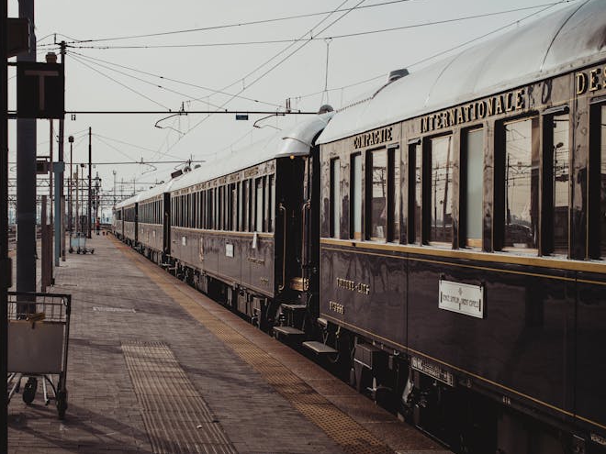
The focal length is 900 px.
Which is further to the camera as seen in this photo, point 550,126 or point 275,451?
point 275,451

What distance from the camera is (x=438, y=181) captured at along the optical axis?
7.47 m

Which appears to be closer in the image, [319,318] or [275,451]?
[275,451]

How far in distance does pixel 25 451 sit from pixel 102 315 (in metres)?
10.4

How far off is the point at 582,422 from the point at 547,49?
2.34m

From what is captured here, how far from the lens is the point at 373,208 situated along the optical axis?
9106 mm

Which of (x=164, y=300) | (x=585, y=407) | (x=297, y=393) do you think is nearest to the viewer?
(x=585, y=407)

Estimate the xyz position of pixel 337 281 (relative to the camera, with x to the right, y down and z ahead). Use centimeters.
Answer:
(39, 62, 1035)

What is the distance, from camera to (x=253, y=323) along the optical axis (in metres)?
17.1

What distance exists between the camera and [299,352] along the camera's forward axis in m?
13.8

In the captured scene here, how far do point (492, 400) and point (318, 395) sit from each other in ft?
11.8

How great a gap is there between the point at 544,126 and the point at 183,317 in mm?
12520

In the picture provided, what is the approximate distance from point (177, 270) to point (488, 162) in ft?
78.2

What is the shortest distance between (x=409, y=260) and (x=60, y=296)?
3.41 meters

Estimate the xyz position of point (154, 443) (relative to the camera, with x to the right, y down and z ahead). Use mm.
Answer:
(-1212, 1771, 7377)

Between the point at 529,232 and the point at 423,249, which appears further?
the point at 423,249

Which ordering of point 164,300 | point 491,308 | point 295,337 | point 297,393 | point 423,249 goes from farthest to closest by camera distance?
point 164,300 > point 295,337 > point 297,393 > point 423,249 > point 491,308

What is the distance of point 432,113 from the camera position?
758 cm

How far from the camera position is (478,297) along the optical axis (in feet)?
21.3

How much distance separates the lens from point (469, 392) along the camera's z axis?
7.14 meters

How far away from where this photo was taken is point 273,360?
12.3 meters

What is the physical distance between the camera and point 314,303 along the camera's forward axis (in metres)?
12.2

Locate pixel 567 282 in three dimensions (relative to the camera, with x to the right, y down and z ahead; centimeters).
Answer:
(155, 33, 532)
